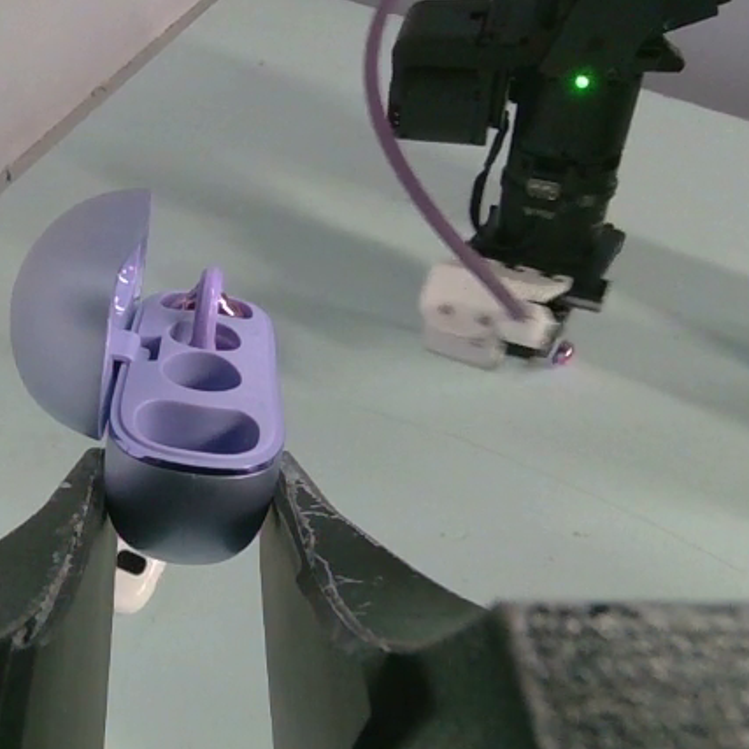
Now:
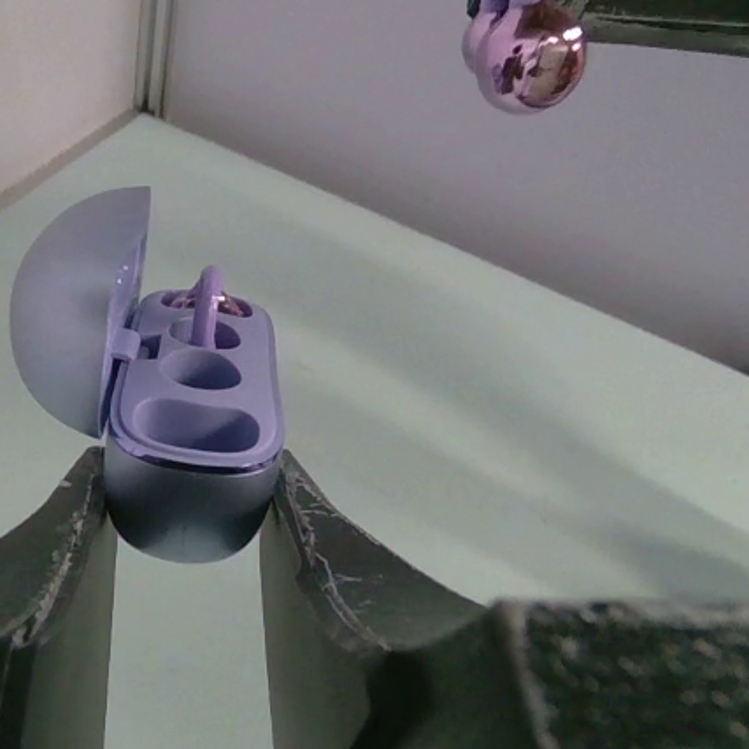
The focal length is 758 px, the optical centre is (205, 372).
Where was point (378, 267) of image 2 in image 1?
hidden
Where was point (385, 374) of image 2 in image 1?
hidden
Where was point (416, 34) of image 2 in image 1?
out of view
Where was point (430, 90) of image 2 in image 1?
out of view
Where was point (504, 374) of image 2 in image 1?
[637, 200]
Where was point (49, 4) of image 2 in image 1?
out of view
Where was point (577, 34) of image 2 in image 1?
moved
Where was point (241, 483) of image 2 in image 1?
on the gripper
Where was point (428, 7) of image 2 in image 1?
out of view
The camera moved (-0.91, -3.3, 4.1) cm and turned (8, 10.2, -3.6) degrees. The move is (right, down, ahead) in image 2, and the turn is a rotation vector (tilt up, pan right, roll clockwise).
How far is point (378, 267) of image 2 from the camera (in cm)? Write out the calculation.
Match in image 1: hidden, so can't triangulate
Estimated depth: about 71.7 cm
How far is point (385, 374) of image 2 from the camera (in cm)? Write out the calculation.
Match in image 1: hidden, so can't triangulate
Estimated depth: about 62.3 cm
